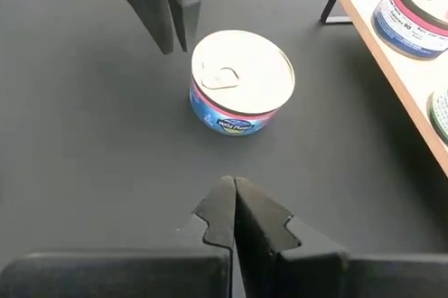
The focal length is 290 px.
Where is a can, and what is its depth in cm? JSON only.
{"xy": [242, 81], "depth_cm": 23.0}
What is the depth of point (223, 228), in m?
0.067
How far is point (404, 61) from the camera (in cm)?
27.1
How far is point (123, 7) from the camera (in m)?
0.311
